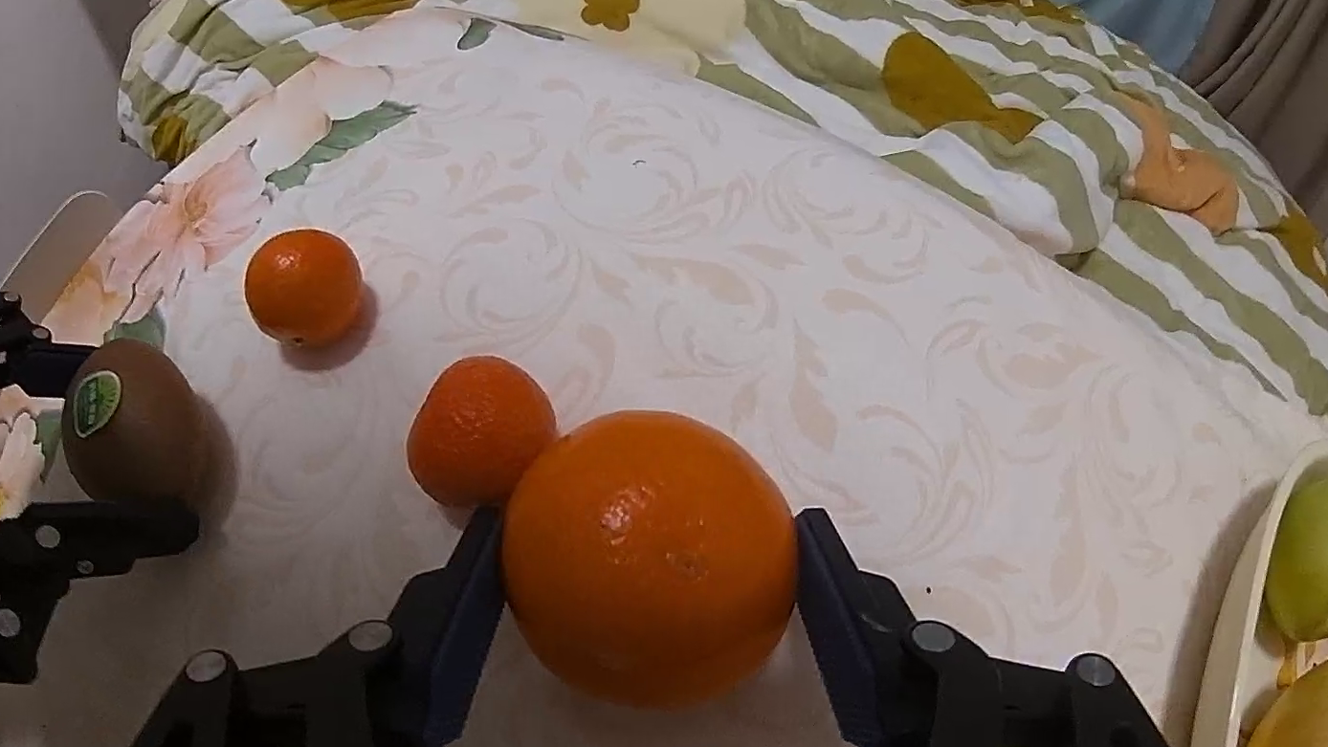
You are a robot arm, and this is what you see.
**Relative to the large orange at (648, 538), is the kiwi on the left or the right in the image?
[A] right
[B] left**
[B] left

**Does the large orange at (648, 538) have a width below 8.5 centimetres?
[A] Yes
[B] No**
[A] Yes

